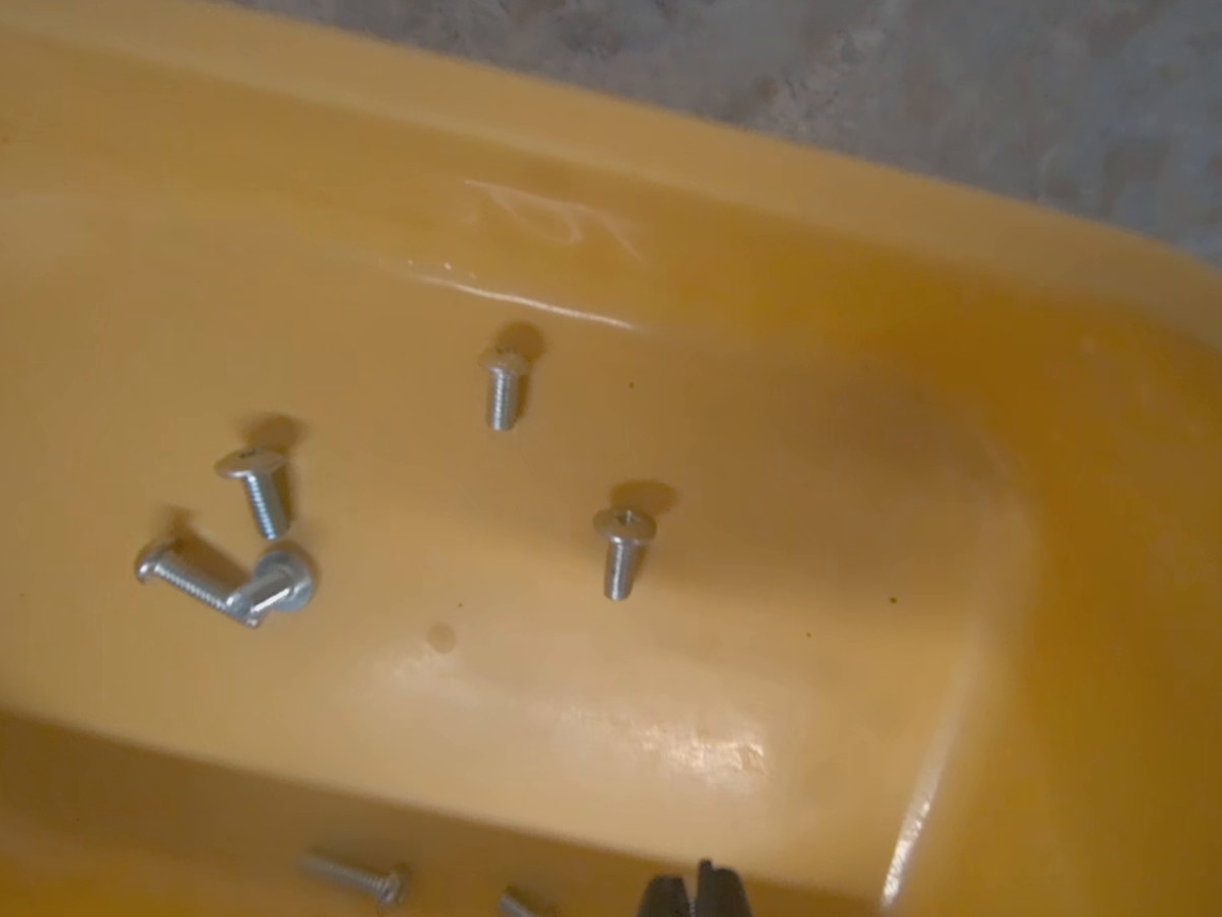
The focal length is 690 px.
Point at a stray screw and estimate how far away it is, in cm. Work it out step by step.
Pixel: (380, 885)
Edge pixels: (313, 877), (404, 892)
Size in pixels = √((404 - 313)² + (892 - 877)²) = 92 px
True size ≈ 2.2 cm
Distance = focal length · true size / size in pixels = 690 · 2.2 / 92 = 16.5 cm
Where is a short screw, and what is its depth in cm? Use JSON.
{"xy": [503, 361], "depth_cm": 12.6}
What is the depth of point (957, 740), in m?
0.144
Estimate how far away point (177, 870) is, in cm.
16.0
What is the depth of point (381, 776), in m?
0.153
